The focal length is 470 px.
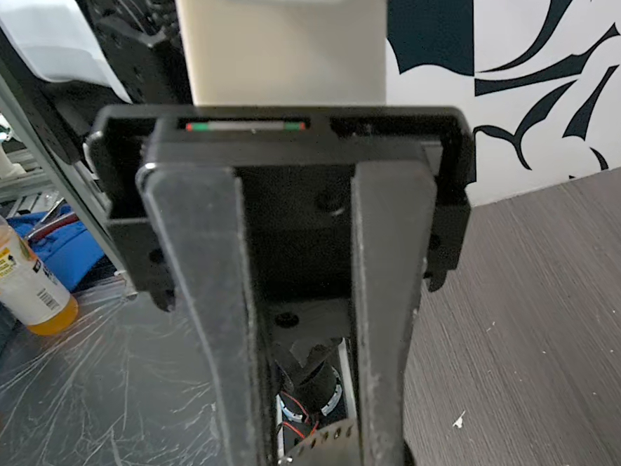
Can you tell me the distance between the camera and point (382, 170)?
123 mm

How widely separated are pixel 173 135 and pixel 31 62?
30.9 centimetres

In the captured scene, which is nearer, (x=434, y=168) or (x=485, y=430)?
(x=434, y=168)

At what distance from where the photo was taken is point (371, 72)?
12.8 cm

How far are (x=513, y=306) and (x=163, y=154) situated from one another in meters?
0.52

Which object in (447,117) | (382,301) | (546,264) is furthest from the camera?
(546,264)

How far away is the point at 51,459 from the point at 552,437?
0.55 metres

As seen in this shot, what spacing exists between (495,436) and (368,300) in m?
0.40

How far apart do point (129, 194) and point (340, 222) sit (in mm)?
56

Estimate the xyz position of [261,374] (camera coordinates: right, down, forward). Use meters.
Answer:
(-0.010, 0.030, 0.106)

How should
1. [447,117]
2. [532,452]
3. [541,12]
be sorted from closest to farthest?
[447,117] → [532,452] → [541,12]

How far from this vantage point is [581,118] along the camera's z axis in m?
0.71

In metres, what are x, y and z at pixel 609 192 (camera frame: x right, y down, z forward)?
(0.445, -0.059, 0.642)

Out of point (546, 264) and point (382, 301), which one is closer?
point (382, 301)

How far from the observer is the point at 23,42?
378 millimetres

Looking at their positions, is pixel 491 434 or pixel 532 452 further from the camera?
pixel 491 434

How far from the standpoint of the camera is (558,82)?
675 mm

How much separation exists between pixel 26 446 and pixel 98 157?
0.58 m

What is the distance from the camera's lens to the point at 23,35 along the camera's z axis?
374mm

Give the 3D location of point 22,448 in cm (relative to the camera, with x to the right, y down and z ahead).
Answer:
(-32.1, 23.6, 59.1)

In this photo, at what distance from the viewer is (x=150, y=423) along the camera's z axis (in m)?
0.56

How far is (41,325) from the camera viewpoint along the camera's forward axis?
716mm

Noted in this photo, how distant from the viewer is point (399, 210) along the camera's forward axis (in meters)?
0.12
